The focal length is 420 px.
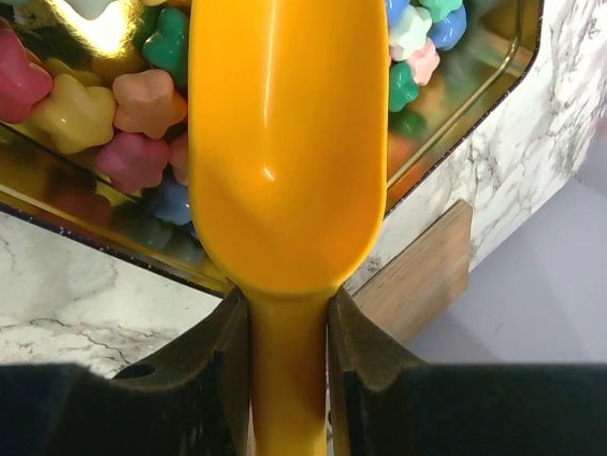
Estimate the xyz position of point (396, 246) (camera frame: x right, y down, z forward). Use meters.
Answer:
(0.082, 0.016, 0.366)

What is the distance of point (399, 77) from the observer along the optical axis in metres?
0.193

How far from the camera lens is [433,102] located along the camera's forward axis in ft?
0.680

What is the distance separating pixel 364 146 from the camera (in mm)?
134

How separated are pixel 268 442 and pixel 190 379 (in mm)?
72

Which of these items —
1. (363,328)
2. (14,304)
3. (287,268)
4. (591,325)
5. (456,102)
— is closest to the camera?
(363,328)

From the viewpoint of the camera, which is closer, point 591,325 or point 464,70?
point 464,70

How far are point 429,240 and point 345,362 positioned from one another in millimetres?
320

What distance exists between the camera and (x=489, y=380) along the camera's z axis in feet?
0.106

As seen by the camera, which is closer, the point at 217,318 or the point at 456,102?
the point at 217,318

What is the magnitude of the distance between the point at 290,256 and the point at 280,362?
3.1 centimetres

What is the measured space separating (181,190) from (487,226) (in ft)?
1.380

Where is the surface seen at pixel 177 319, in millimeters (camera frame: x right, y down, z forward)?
(-72, 53, 242)

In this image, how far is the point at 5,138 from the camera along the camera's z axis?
0.394ft

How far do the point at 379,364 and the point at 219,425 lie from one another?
3.0 centimetres

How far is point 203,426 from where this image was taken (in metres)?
0.063

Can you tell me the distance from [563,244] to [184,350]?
2.077 feet

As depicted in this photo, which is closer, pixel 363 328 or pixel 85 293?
pixel 363 328

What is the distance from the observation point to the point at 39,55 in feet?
0.388

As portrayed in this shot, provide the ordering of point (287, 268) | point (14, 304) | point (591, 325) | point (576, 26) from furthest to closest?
point (591, 325) → point (576, 26) → point (14, 304) → point (287, 268)

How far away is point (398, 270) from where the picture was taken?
0.375 m

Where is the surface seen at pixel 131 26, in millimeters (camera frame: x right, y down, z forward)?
(-51, -60, 126)

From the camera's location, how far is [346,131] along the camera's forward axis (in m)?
0.138
